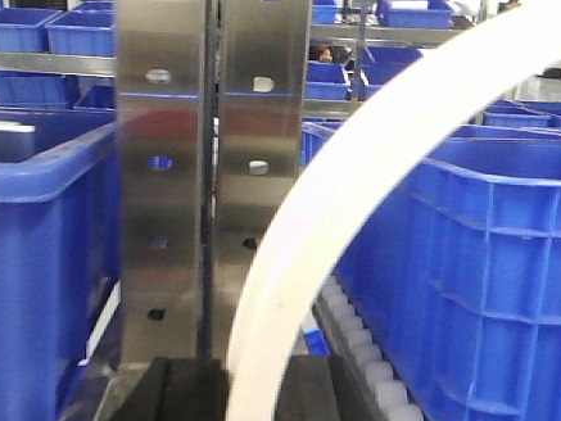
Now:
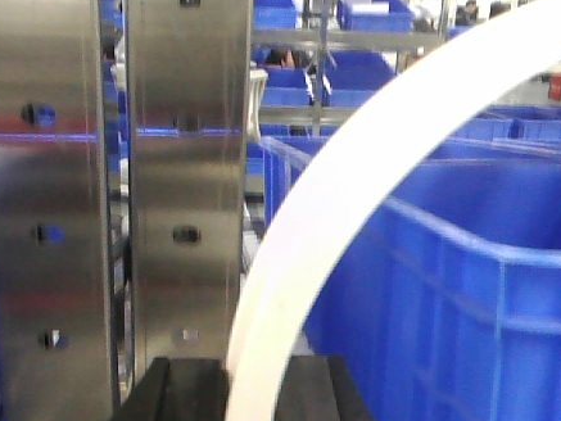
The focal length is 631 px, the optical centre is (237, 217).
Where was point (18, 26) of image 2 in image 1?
[150, 10]
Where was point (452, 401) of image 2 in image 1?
[455, 298]
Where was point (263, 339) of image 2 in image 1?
moved
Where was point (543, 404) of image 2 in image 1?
[522, 293]
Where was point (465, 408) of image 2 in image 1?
[464, 301]
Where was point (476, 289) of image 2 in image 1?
[474, 208]
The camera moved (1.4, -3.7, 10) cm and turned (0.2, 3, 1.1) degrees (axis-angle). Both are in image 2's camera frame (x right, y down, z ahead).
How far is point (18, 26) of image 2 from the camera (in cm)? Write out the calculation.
Same point in image 1: (150, 10)
Lens distortion: small
Without the rotation = (150, 10) rotated by (-0.2, -3, -1.1) degrees = (112, 13)
Shift in x = 112 - 18 = 94 px
Pixels from centre = 112 - 237 = -125 px
Depth = (focal length · move right - pixels from centre · move ahead) / shift = (631 · 1.4 - (-125) · 10) / 94 = (883.4 - (-1250)) / 94 = 2133.4 / 94 = 22.7 cm
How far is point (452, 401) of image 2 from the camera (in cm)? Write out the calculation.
Same point in image 1: (455, 298)
Lens distortion: small
Without the rotation = (455, 298) rotated by (-0.2, -3, -1.1) degrees = (420, 295)
Shift in y = 295 - 401 = -106 px
Pixels from centre = 295 - 217 = 78 px
Depth = (focal length · move down - pixels from centre · move ahead) / shift = (631 · (-3.7) - 78 · 10) / (-106) = (-2334.7 - 780) / (-106) = -3114.7 / (-106) = 29.4 cm
